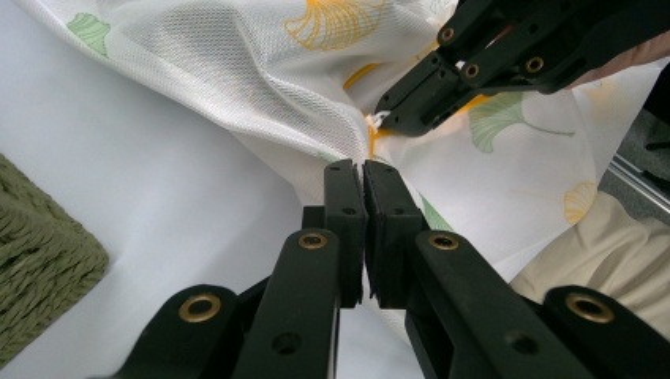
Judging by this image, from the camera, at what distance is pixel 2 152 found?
0.163 metres

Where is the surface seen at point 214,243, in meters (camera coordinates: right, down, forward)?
(-0.058, 0.026, 0.165)

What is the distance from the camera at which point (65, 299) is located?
0.136 m

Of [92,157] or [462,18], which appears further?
[92,157]

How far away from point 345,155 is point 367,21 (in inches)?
2.60

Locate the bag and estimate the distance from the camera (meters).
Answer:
(261, 71), 0.135 meters

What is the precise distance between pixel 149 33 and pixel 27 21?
0.121 m

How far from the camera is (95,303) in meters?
0.145

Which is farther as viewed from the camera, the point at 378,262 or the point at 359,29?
the point at 359,29

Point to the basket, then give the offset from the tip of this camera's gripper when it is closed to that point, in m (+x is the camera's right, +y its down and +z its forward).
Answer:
[38, 255], offset (-0.105, 0.019, -0.002)

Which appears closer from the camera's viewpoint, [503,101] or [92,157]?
[92,157]

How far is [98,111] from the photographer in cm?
18.1

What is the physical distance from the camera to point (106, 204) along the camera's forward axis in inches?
6.41

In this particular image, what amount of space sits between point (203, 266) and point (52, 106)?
0.118 m

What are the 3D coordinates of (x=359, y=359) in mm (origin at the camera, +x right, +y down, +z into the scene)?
(11, 77, 156)

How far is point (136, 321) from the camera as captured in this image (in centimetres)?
14.6

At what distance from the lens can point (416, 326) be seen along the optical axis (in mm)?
75

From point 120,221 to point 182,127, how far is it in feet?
0.192

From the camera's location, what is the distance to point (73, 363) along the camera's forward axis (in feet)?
0.445
